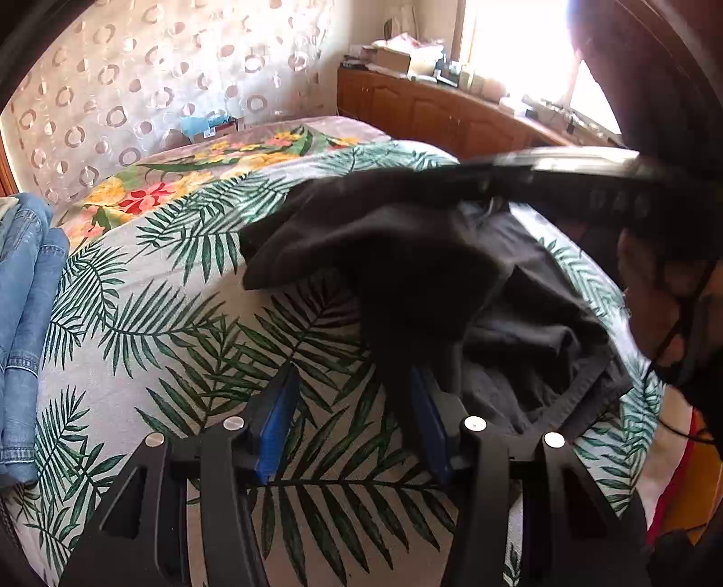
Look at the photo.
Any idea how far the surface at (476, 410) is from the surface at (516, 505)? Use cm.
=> ~5.8 cm
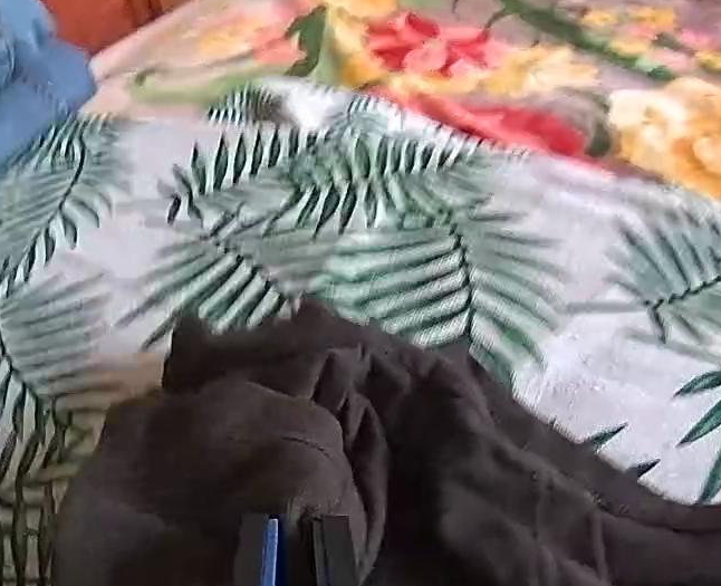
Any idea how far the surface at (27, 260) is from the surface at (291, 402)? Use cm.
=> ~18.2 cm
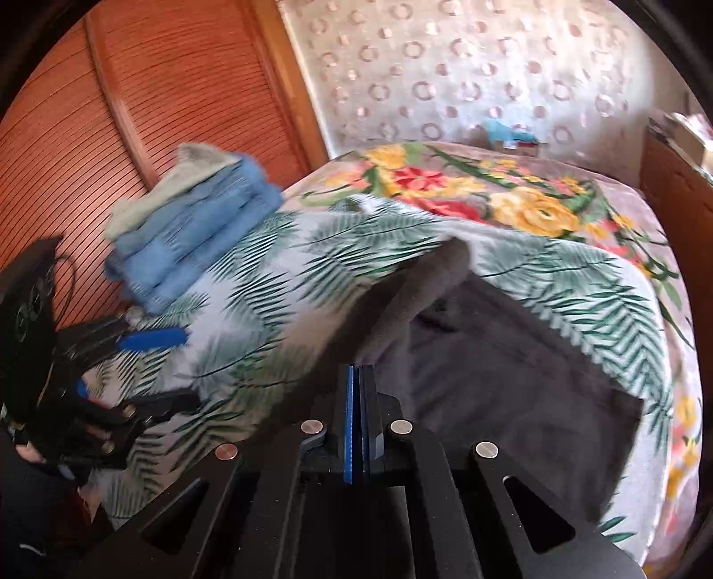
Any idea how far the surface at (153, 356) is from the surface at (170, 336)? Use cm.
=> ~11.8 cm
